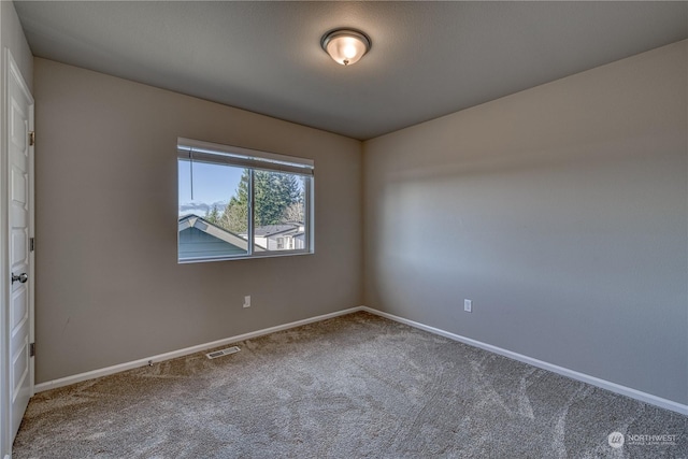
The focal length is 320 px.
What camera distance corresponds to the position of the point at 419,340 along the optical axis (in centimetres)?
333

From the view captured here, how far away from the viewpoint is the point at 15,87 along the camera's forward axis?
5.94 ft

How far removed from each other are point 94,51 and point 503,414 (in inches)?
144

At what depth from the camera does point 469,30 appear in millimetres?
1947

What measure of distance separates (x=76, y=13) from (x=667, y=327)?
414cm

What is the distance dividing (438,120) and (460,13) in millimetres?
1735

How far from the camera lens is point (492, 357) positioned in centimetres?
292

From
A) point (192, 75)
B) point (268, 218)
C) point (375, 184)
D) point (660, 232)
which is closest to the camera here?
point (660, 232)

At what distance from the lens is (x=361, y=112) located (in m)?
3.33

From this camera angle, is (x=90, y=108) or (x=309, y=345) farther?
(x=309, y=345)

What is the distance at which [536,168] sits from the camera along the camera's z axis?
2.73 metres

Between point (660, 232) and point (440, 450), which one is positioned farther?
point (660, 232)

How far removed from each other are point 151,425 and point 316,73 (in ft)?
8.68

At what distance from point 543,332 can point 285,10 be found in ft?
10.0

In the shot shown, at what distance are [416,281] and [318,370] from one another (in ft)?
5.27

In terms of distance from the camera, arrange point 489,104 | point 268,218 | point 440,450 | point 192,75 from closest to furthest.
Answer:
point 440,450 < point 192,75 < point 489,104 < point 268,218

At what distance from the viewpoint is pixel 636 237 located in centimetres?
224

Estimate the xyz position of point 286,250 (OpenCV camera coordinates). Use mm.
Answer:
(-673, 252, 3740)

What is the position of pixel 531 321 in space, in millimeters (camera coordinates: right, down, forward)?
(1632, 804, 2779)

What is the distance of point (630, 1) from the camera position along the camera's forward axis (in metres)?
1.70

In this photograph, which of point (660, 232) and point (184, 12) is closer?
point (184, 12)

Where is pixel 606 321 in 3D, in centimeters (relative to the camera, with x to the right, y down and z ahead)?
(195, 69, 238)

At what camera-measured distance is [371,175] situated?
4285 millimetres
